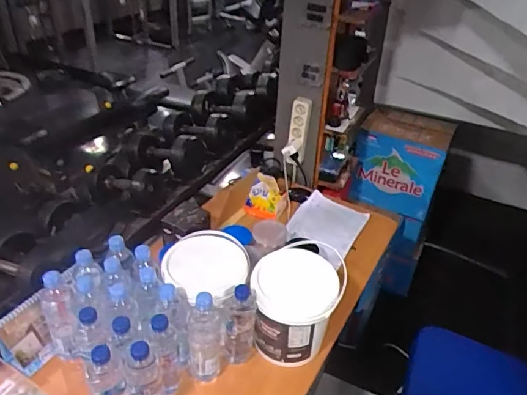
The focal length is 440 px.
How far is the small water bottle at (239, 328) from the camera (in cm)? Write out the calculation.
Edges: (240, 284), (238, 363)
Physical span ≈ 17.8 cm
Span in the image = √((240 - 238)² + (363 - 284)²) = 79 px
Distance from the camera = focal length · physical span / span in the image = 440 · 17.8 / 79 = 99.1 cm
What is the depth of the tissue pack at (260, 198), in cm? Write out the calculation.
Edges: (271, 176), (257, 217)
Physical span ≈ 15.5 cm
Span in the image = √((271 - 257)² + (217 - 176)²) = 43 px
Distance from the camera = focal length · physical span / span in the image = 440 · 15.5 / 43 = 158.6 cm
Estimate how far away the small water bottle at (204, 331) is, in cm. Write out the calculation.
Edges: (204, 291), (204, 381)
Physical span ≈ 19.3 cm
Span in the image = 381 - 291 = 90 px
Distance from the camera = focal length · physical span / span in the image = 440 · 19.3 / 90 = 94.4 cm
